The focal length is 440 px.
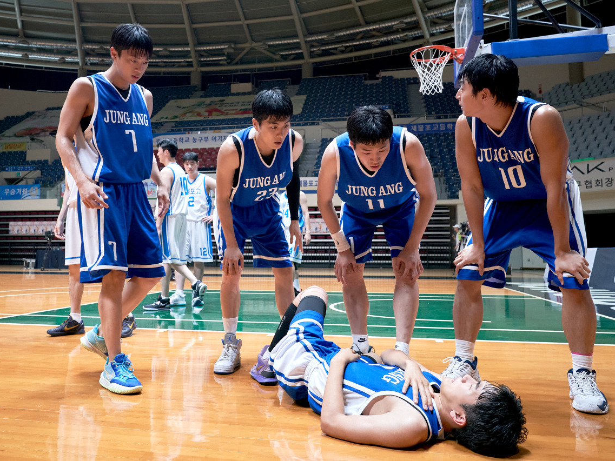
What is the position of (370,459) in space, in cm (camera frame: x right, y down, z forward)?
(23, 82, 159)

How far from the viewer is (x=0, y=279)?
10870mm

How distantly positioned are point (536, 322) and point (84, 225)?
4.32 meters

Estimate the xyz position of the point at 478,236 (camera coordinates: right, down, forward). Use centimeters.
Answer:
(91, 3, 233)

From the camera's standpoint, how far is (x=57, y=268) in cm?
1547

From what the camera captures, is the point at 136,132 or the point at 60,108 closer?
the point at 136,132

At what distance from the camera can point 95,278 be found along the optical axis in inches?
94.5

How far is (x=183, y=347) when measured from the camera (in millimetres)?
3522

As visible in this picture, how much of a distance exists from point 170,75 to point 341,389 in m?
26.7

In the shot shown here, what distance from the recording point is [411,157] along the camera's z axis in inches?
98.3

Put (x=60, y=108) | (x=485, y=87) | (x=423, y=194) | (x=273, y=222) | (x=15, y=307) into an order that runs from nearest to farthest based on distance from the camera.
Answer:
1. (x=485, y=87)
2. (x=423, y=194)
3. (x=273, y=222)
4. (x=15, y=307)
5. (x=60, y=108)

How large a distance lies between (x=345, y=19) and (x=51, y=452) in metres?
22.0

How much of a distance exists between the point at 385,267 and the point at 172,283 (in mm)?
9023

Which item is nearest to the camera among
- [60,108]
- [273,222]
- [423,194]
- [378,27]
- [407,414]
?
[407,414]

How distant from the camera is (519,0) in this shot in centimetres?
1718

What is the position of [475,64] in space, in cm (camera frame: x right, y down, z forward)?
(79, -78, 207)

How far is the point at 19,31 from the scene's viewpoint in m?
21.2

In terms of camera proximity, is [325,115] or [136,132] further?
[325,115]

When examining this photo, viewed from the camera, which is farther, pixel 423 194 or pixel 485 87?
pixel 423 194

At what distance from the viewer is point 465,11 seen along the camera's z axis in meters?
6.17

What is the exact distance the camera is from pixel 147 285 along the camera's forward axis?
2823mm

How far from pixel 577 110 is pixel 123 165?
18129mm

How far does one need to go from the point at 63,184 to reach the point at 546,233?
18886 millimetres
